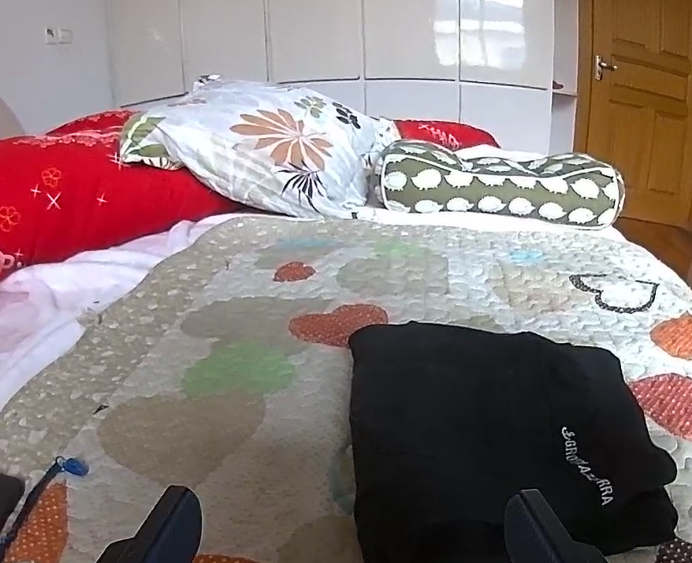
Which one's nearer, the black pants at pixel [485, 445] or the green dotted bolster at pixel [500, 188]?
The black pants.

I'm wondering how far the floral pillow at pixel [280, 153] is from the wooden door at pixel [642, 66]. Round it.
Roughly 276 cm.

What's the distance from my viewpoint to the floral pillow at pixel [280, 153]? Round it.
Roughly 77 cm.

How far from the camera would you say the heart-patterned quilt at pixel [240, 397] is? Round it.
Roughly 36 cm.

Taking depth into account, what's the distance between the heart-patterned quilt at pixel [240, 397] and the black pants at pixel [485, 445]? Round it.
Roughly 19 cm.

